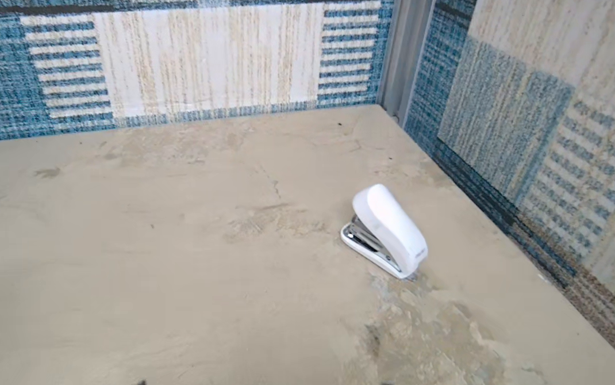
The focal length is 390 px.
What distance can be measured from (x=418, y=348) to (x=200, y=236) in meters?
0.168

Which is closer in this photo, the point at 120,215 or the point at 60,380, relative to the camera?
the point at 60,380

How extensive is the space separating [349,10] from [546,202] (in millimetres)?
281

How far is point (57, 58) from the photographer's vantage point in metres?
0.388

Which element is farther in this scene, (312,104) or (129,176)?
(312,104)

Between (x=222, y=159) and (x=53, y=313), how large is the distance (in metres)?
0.197

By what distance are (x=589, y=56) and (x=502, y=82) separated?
81mm

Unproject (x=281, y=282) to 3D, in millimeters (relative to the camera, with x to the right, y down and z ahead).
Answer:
(-20, 59, 270)

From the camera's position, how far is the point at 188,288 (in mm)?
257

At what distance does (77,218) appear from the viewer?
0.969ft

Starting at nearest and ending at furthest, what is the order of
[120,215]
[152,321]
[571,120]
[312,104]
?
[152,321] → [120,215] → [571,120] → [312,104]

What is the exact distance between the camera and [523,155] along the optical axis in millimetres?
375

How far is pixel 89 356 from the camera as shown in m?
0.213

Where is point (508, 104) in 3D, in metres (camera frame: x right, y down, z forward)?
(0.181, -0.076, 0.382)

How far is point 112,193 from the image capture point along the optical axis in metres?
0.325

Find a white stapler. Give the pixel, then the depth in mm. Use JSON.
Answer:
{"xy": [385, 231], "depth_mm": 273}

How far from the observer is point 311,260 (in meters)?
0.288

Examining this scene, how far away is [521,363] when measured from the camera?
245 millimetres
